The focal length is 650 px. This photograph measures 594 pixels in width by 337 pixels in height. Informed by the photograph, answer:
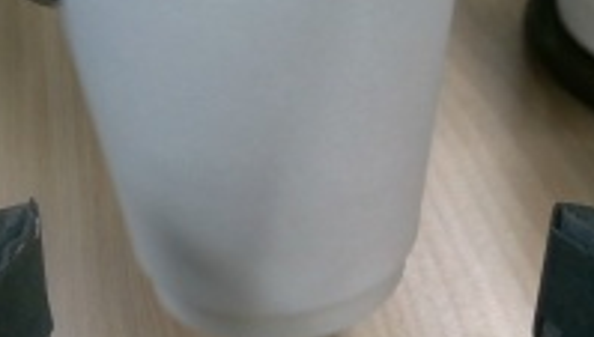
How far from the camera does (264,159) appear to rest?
0.372 ft

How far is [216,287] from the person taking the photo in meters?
0.137

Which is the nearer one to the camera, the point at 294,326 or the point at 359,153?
the point at 359,153

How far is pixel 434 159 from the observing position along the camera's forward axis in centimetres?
23.0

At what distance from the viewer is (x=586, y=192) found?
219 millimetres

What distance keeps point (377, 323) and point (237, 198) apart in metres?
0.096

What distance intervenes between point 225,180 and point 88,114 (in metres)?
0.155

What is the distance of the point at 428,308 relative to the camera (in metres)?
0.200

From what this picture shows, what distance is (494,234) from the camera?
0.213 m

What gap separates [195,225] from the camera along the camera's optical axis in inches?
4.93

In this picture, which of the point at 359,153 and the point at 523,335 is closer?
the point at 359,153

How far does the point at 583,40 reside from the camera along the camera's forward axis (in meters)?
0.234

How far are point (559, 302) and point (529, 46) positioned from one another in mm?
184

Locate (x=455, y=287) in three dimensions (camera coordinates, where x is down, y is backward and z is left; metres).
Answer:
(0.037, -0.203, -0.048)

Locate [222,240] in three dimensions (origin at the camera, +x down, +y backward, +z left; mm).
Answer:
(14, -126, 15)

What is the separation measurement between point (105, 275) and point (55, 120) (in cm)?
7.5

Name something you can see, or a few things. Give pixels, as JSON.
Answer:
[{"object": "cup", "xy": [258, 73]}]

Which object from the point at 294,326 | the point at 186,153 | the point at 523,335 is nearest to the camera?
the point at 186,153
